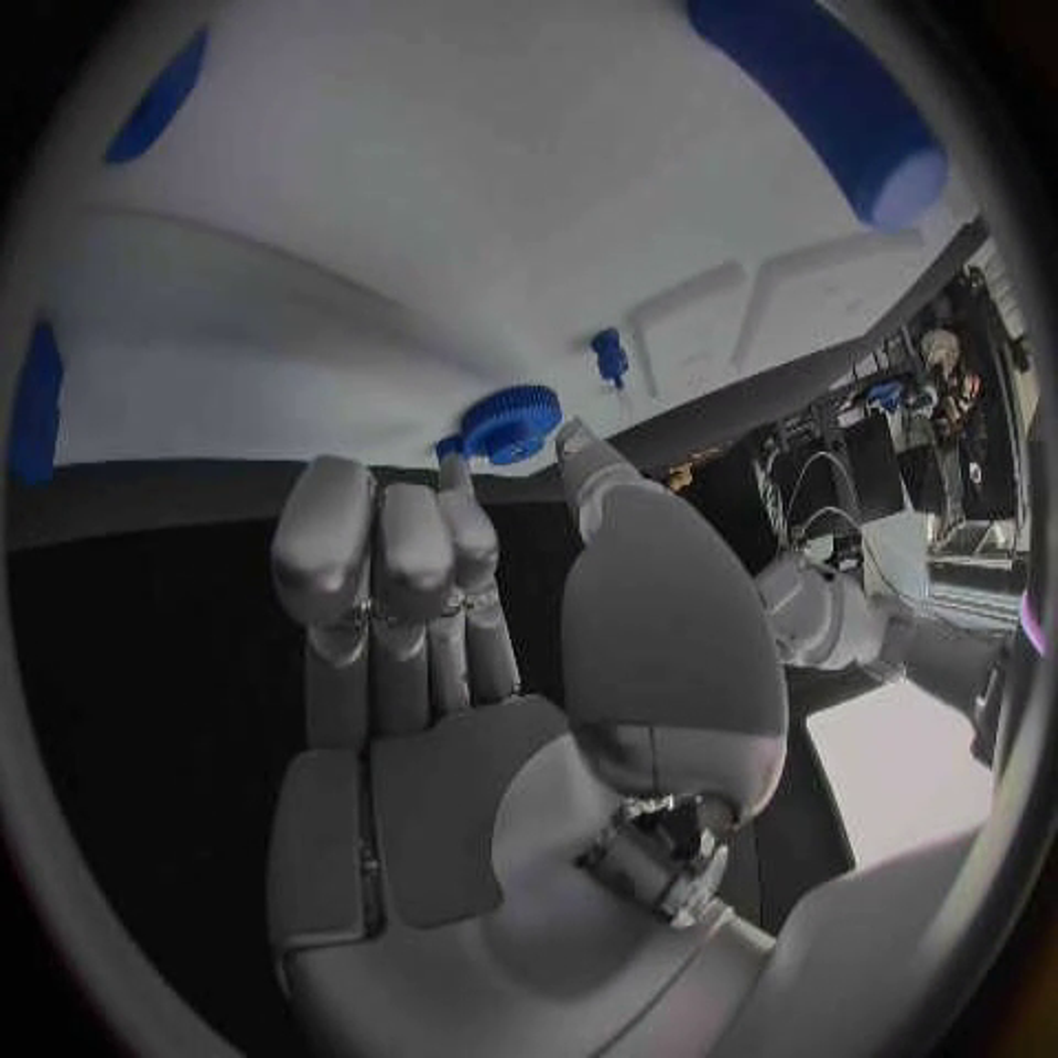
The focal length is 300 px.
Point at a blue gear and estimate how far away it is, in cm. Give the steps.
Pixel: (512, 424)
Opposite edges: (463, 441), (560, 409)
Size in pixels = √((560 - 463)² + (441 - 409)²) = 102 px
True size ≈ 5.5 cm
Depth = focal length · true size / size in pixels = 300 · 5.5 / 102 = 16.2 cm
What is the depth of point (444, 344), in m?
0.100
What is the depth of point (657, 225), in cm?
6.8
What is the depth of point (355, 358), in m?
0.087
